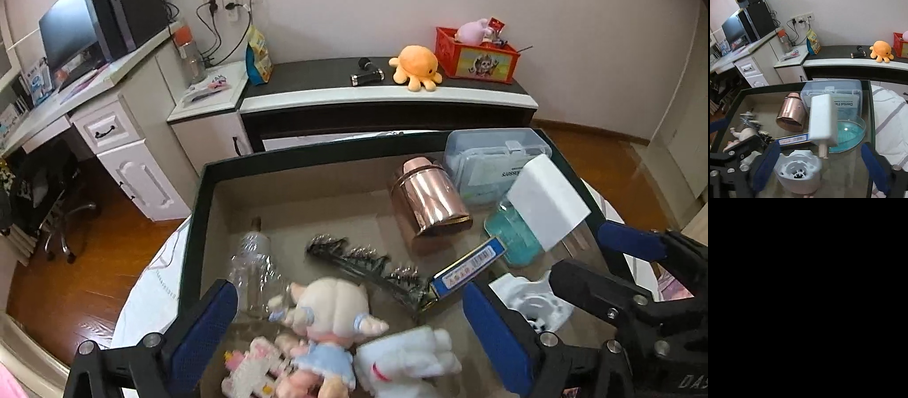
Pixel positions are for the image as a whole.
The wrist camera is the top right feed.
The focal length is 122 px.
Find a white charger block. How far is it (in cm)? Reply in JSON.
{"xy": [823, 119], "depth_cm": 12.2}
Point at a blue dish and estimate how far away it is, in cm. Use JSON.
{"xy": [847, 132], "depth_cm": 17.6}
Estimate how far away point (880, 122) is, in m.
0.179
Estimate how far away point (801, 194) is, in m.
0.140
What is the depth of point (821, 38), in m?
1.064
